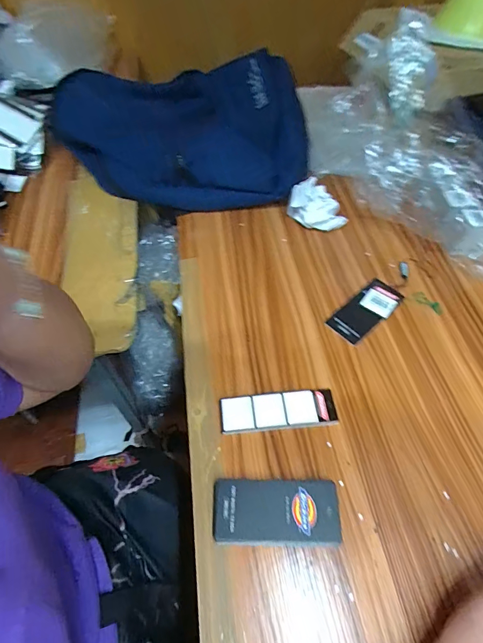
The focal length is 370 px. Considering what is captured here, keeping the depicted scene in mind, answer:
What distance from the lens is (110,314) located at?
1.540 feet

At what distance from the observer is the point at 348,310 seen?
0.47 metres

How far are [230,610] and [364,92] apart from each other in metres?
0.63

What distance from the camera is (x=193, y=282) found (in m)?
0.51

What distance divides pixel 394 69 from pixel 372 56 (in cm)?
3.3

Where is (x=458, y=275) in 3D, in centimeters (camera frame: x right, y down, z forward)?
(29.7, -6.3, 50.7)

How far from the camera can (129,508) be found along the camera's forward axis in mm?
437

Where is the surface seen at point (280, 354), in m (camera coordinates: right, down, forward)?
(0.045, 0.038, 0.432)

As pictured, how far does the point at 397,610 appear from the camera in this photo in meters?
0.30

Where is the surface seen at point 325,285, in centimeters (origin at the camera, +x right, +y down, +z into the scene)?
(11.3, -4.8, 49.8)

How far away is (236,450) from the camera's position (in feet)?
1.22

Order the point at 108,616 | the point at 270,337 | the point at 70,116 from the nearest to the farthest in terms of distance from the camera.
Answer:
1. the point at 108,616
2. the point at 270,337
3. the point at 70,116

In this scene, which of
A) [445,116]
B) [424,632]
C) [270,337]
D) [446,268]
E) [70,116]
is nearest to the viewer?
[424,632]

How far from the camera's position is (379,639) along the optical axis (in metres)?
0.29

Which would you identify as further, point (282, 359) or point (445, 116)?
point (445, 116)

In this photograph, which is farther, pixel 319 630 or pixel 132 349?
pixel 132 349

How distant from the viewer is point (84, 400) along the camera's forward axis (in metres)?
1.25

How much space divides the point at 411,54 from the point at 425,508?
52.3cm

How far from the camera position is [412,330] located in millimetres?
458

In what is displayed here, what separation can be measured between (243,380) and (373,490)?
0.17m

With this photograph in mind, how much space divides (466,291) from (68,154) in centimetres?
64.9

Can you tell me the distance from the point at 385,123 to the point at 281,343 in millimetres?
383
